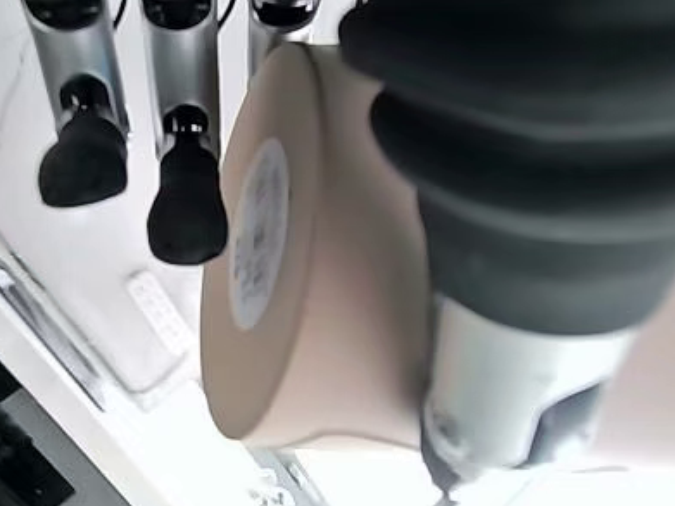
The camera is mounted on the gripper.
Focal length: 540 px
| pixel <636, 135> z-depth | 6 centimeters |
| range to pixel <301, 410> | 11 centimeters |
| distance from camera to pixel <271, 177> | 12 centimeters |
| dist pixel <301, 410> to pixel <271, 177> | 5 centimeters |
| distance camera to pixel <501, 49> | 5 centimeters |
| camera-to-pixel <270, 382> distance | 11 centimeters |
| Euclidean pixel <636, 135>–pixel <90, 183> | 9 centimeters |
